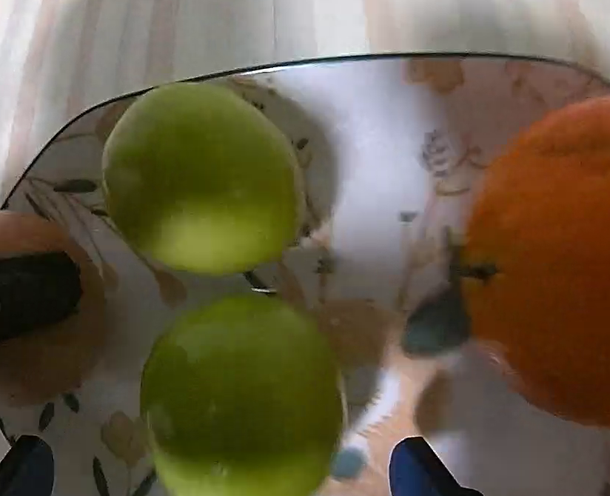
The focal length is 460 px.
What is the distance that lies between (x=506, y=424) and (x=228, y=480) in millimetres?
88

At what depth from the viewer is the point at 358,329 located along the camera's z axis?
141 millimetres

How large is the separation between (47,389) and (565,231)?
0.14m

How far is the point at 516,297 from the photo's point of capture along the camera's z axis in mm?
82

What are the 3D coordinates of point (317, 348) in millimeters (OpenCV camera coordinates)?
(3, 24, 107)

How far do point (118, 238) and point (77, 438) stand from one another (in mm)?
79

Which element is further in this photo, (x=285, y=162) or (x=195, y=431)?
(x=285, y=162)

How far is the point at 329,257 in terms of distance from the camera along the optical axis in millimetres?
147

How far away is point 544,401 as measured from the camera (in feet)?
0.28

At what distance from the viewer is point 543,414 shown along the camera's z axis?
0.408 ft

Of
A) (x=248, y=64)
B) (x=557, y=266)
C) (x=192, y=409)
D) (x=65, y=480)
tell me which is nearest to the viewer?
(x=557, y=266)

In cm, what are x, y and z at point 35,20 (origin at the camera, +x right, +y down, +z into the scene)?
(-14.5, -13.9, 20.8)

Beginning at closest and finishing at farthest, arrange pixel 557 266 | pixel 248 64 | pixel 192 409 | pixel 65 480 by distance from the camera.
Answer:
pixel 557 266, pixel 192 409, pixel 65 480, pixel 248 64

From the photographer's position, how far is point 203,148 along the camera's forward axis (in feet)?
0.36

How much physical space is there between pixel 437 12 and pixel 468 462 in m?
0.16

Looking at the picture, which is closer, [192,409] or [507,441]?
[192,409]

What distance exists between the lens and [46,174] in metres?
0.16

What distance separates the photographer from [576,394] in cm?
7.6

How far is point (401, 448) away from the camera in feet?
0.33

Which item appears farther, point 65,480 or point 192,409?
point 65,480

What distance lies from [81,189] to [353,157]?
0.10 meters

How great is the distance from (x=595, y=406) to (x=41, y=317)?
12.3cm

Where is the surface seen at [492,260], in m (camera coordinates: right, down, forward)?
(0.038, 0.002, 0.087)
